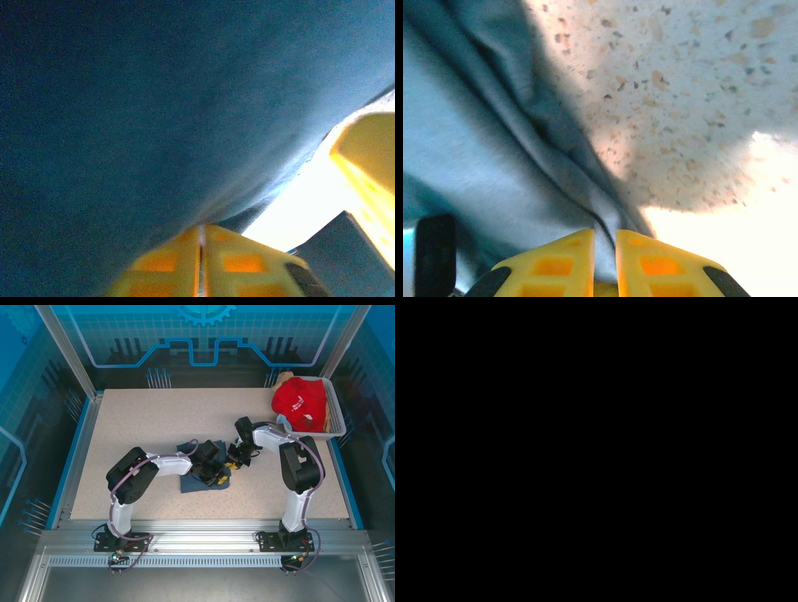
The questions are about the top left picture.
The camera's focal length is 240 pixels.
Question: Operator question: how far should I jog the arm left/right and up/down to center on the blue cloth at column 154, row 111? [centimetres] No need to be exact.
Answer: 1 to the left, 6 up

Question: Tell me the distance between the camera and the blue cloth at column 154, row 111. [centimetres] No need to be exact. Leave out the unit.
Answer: 5

